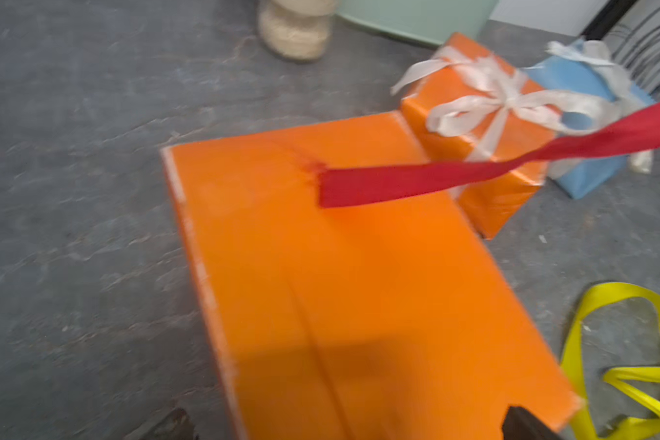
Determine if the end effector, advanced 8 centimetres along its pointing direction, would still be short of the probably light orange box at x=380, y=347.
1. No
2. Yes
1
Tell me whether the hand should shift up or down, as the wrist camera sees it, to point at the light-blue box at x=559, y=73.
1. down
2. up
2
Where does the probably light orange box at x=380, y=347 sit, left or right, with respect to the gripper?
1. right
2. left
1
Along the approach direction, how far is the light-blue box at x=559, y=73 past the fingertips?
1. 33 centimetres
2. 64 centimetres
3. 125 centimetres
1
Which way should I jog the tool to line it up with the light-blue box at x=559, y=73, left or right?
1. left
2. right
2
